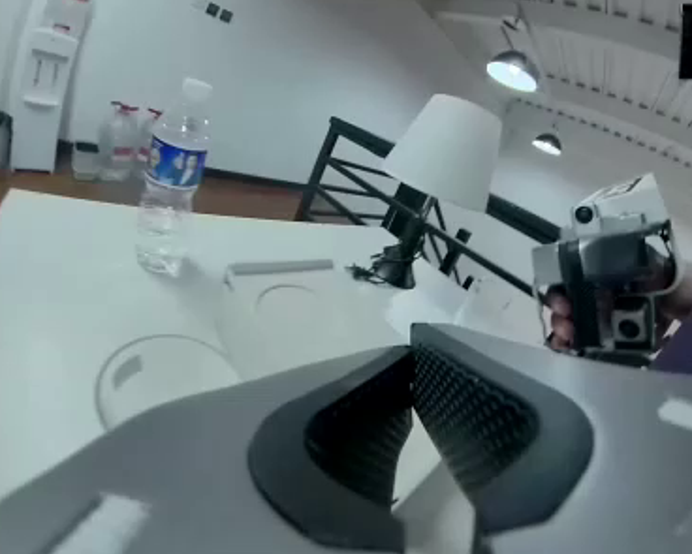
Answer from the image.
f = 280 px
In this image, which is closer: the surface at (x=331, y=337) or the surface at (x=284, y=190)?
surface at (x=331, y=337)
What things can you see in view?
Plastic bottle, table lamp, white table, water dispenser, black railing, ceiling lights, hand-held device
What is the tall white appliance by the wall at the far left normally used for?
Dispensing drinking water
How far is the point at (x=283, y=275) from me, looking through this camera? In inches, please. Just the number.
12.7
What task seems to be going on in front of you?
Someone seems to be using hand-held grippers to work with items on a white table.
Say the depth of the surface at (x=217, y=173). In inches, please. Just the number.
94.3
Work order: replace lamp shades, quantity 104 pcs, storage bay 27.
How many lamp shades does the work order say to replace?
104 pcs
